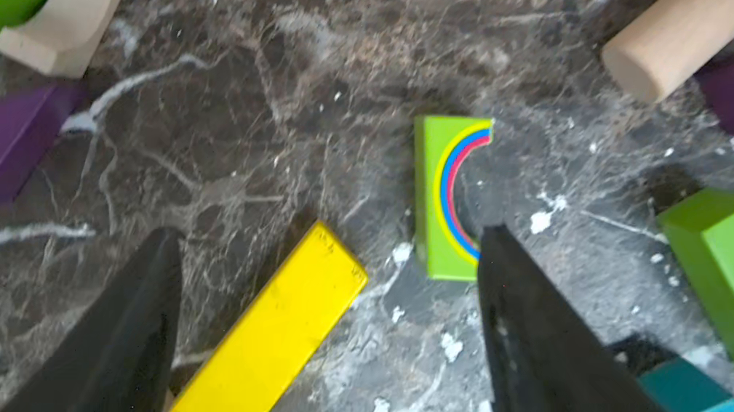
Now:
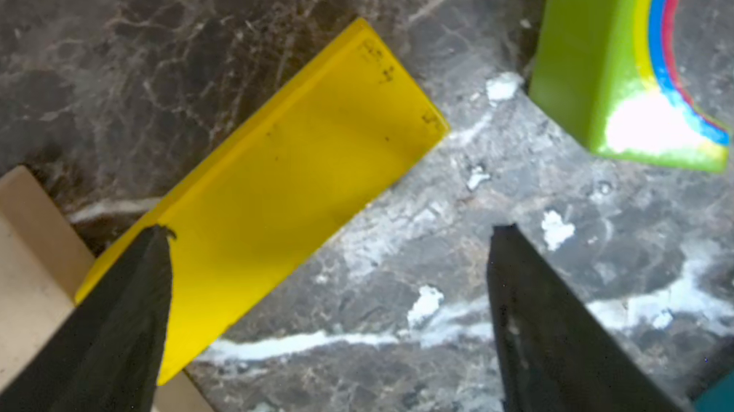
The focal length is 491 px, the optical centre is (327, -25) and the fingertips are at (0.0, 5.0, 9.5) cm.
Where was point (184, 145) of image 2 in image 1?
[226, 311]
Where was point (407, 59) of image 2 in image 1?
[347, 241]
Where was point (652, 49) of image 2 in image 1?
[446, 219]
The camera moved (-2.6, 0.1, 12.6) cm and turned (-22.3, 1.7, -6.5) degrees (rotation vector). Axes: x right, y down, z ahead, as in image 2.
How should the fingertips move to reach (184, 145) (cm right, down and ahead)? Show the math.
Match in image 1: (226, 311)
Lens distortion: small, but non-square pixels can throw off triangulation
Depth ≈ 12.3 cm
Right of the camera ≈ -3.6 cm
Down from the camera ≈ 4.0 cm
Offset = (right, down, depth) - fingertips = (-3.6, 4.0, 12.3) - (0.0, 5.0, 9.5) = (-3.6, -1.0, 2.8) cm
If I closed now, would that point be between the fingertips? no
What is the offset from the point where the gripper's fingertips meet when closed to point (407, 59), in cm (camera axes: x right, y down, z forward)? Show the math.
Match in image 1: (347, 241)
Lens distortion: small
With the camera's turn undone = (347, 241) rotated by (22.3, -1.7, 6.5) degrees = (314, 28)
Parallax in x = 314 - 407 = -93 px
Pixels from centre = 314 - 327 = -13 px
Depth = (focal length * move right - pixels from centre * move ahead) / parallax = (491 * (-2.6) - (-13) * 12.6) / (-93) = (-1276.6 - (-163.8)) / (-93) = -1112.8 / (-93) = 12.0 cm
Right of the camera ≈ 2.0 cm
Down from the camera ≈ 1.9 cm
Offset = (right, down, depth) - fingertips = (2.0, 1.9, 12.0) - (0.0, 5.0, 9.5) = (2.0, -3.1, 2.5) cm
If I closed now, would that point be between the fingertips? no
